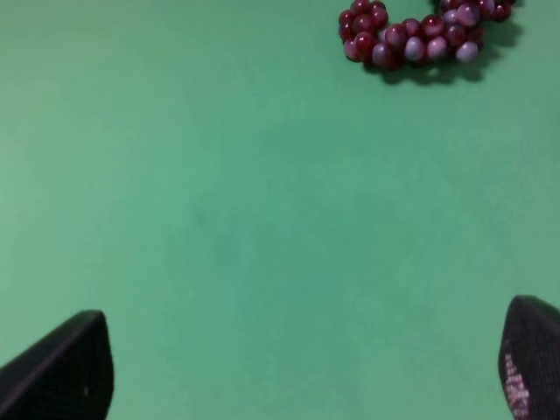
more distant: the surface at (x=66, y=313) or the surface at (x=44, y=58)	The surface at (x=44, y=58)
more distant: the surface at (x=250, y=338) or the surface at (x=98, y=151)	The surface at (x=98, y=151)
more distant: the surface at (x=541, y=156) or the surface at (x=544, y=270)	The surface at (x=541, y=156)
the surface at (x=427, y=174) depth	396 mm
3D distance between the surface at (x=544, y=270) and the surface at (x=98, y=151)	327 mm
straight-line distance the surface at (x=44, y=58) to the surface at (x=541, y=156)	420 mm
